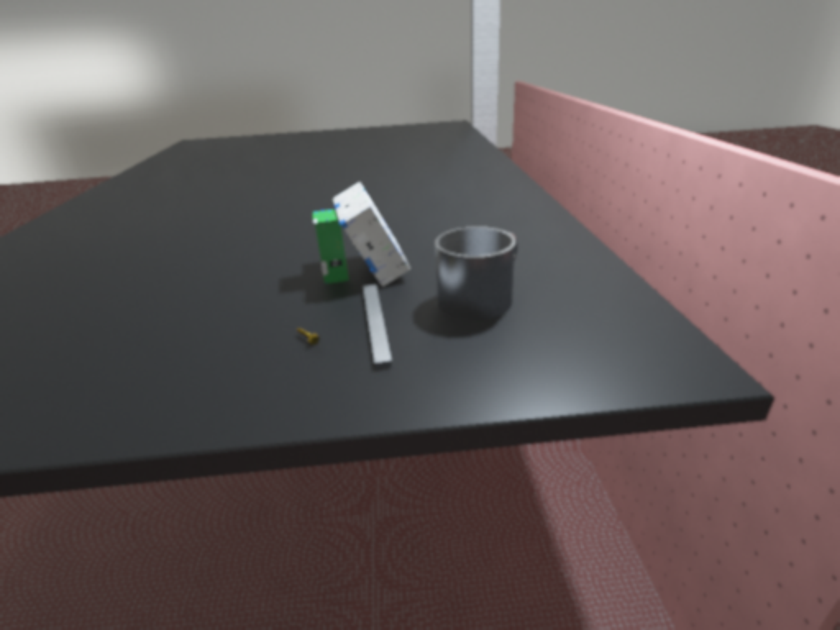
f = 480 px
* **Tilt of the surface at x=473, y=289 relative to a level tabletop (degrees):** 90
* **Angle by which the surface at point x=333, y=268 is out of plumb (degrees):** 0
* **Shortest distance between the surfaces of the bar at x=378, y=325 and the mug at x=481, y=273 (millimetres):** 69
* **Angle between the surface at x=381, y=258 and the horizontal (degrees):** 90
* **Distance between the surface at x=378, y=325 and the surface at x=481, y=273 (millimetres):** 125
